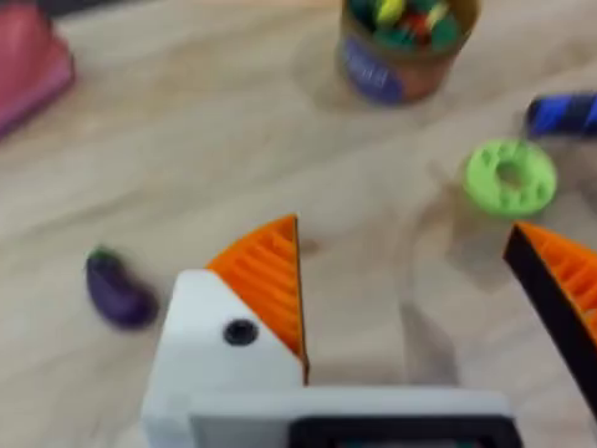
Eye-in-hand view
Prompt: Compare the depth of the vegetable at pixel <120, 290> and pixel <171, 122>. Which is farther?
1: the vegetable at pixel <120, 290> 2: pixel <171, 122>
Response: 2

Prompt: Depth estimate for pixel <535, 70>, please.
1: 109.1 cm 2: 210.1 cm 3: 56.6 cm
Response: 3

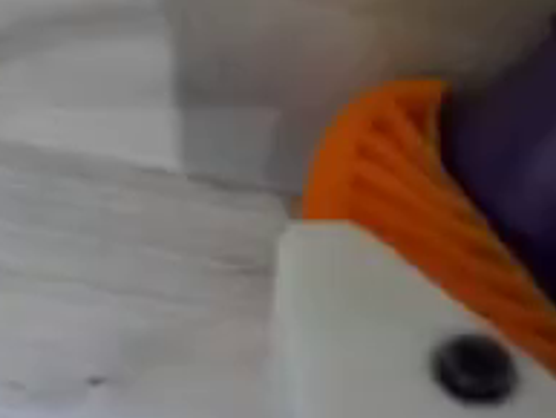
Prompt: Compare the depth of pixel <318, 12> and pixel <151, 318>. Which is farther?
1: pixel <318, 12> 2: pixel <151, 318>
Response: 2

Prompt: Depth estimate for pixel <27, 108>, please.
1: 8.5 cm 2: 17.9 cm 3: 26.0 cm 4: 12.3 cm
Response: 2

